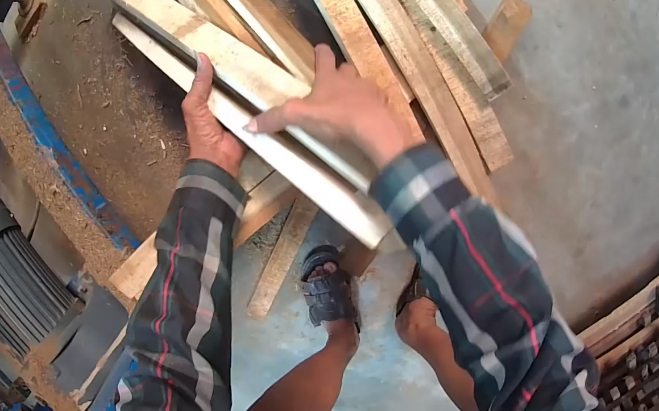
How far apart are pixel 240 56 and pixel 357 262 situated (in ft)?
1.316

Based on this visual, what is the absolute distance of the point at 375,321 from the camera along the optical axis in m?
0.772

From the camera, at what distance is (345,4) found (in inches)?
16.59

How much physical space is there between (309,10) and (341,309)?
1.804ft

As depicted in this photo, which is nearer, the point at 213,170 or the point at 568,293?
the point at 213,170

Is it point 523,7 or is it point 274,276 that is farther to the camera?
point 274,276

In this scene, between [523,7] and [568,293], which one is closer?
[523,7]

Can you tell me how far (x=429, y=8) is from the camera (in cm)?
40.4

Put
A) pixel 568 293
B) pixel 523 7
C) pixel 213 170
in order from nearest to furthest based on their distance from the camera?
pixel 213 170, pixel 523 7, pixel 568 293

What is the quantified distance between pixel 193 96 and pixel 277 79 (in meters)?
0.099

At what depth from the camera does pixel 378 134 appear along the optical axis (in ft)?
0.896

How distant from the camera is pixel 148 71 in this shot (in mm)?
538

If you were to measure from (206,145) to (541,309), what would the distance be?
1.156ft

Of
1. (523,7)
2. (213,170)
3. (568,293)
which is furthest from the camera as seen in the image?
(568,293)

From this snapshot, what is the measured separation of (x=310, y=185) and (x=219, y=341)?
17.3cm

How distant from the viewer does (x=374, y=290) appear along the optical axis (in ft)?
2.397

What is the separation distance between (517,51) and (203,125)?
19.22 inches

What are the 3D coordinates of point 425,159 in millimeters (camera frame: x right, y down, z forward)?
(74, -36, 262)

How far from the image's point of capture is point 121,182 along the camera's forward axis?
65.7 centimetres

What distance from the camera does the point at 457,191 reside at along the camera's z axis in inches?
10.69

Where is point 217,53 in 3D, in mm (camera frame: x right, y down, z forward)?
(-129, -173, 359)

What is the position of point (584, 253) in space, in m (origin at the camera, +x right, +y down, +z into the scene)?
(0.559, 0.112, 0.617)

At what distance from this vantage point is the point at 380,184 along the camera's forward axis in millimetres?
278
